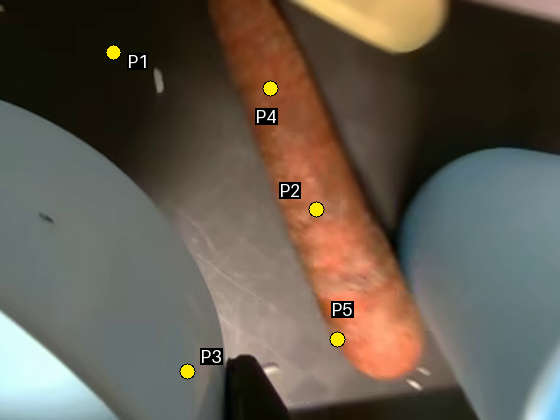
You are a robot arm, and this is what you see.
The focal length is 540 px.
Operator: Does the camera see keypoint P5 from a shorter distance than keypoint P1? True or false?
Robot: false
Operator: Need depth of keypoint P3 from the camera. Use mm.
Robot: Around 73 mm.
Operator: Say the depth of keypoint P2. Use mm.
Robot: Approximately 146 mm.
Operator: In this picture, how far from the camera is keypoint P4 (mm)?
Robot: Its depth is about 136 mm.
